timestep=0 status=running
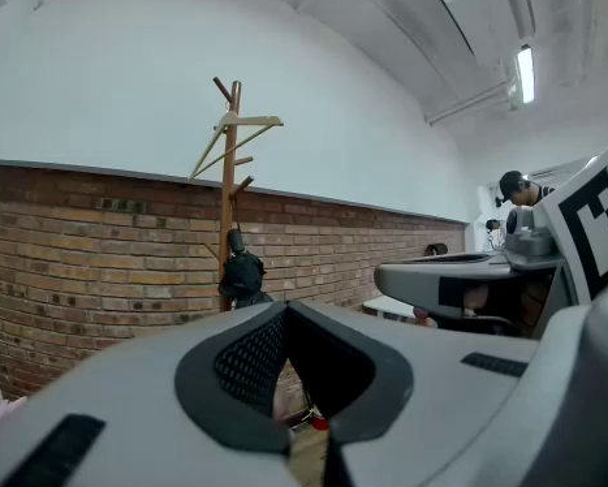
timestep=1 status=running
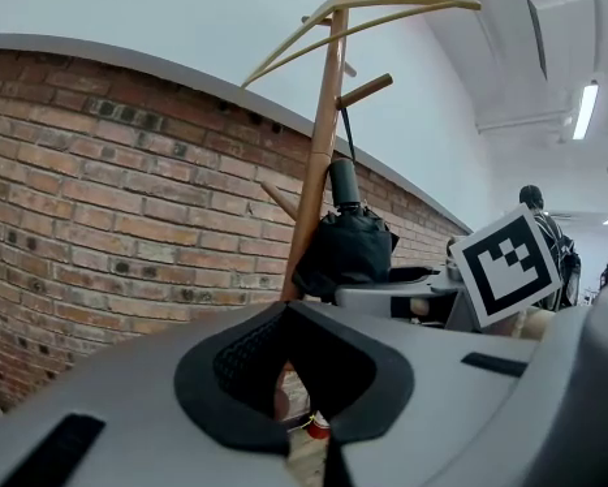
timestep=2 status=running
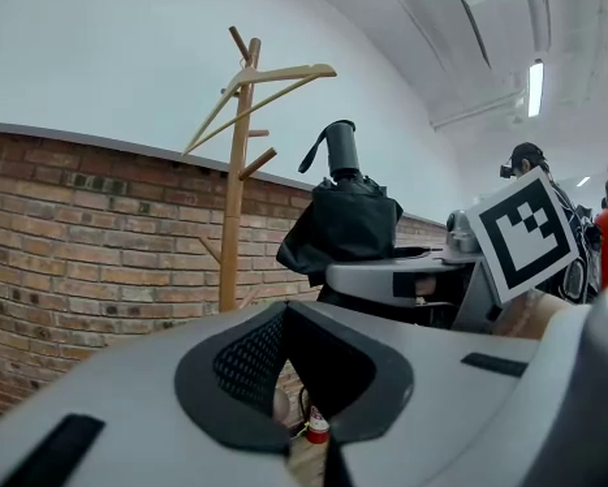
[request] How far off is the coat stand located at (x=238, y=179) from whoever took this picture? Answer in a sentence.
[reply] That's 35.5 centimetres.
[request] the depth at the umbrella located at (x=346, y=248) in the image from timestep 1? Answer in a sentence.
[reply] Its depth is about 21.1 centimetres.
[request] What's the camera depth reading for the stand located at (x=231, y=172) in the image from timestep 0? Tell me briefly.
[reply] Roughly 50.6 centimetres from the viewpoint.
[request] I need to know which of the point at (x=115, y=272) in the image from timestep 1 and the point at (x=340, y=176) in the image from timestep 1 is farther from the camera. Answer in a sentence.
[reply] The point at (x=115, y=272) in the image from timestep 1 is the more distant one.
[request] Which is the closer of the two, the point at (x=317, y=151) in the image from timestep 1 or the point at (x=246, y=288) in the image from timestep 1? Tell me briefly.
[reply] The point at (x=317, y=151) in the image from timestep 1.
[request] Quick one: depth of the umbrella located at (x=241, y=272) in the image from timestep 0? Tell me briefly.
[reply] About 44.6 centimetres from the camera.
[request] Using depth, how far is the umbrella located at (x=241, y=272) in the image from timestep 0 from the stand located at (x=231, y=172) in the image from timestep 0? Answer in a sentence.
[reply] I'd say 28.3 centimetres.
